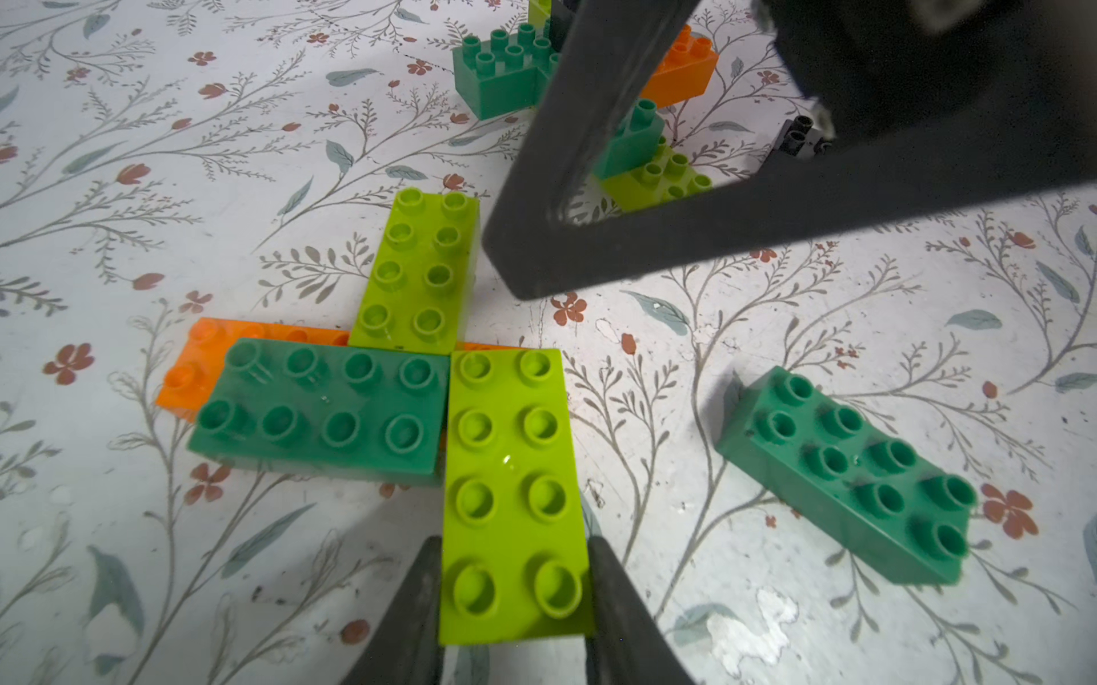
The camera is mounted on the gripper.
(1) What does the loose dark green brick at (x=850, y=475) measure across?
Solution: ~3.6 cm
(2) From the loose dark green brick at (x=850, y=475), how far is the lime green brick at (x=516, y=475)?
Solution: ~10.9 cm
